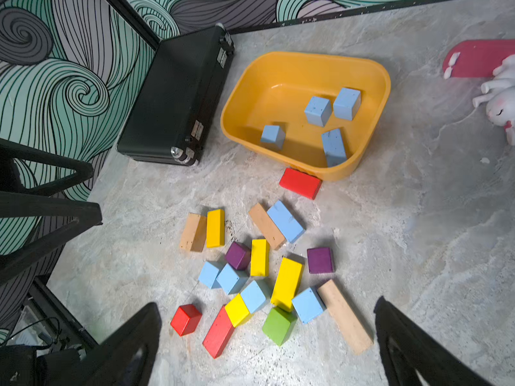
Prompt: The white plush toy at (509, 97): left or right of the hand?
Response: right

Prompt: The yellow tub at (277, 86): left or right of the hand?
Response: right

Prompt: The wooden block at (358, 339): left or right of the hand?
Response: right

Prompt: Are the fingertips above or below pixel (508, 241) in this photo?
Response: below

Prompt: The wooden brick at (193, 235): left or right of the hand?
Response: left

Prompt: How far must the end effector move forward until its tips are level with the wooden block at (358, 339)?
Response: about 9.0cm

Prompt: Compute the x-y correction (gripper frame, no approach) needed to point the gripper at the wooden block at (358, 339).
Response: right by 10.9cm and down by 16.6cm

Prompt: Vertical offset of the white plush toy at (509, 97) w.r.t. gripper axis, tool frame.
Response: up by 6.8cm

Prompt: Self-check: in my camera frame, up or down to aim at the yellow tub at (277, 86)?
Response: up

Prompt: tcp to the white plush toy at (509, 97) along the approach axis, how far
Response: about 19.6cm

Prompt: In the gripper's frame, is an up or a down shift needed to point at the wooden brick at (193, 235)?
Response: down

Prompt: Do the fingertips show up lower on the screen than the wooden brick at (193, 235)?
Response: yes

